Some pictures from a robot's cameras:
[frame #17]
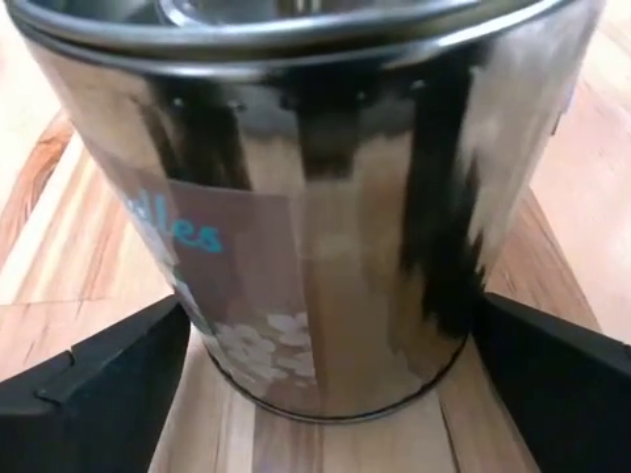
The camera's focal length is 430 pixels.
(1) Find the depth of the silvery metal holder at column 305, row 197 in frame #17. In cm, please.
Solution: Roughly 5.0 cm.
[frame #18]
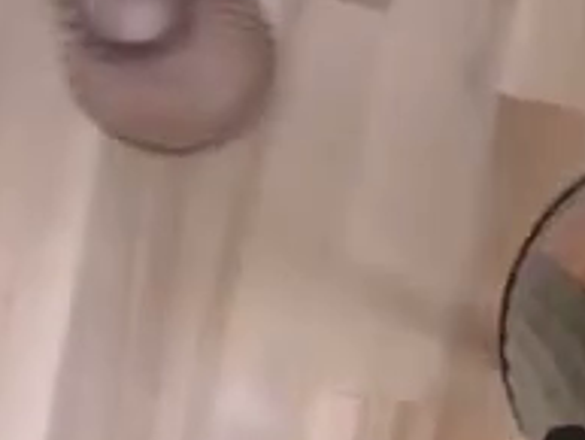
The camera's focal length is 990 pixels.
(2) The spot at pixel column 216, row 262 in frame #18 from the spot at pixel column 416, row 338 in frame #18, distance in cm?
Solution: ~7.5 cm
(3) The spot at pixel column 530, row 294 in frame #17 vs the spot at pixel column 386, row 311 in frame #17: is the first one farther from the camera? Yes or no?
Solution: yes
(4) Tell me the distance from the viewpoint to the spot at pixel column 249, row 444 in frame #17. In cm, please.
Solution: Roughly 9.1 cm.
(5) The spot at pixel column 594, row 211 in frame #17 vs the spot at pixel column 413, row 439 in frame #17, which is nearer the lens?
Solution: That's the spot at pixel column 413, row 439 in frame #17.
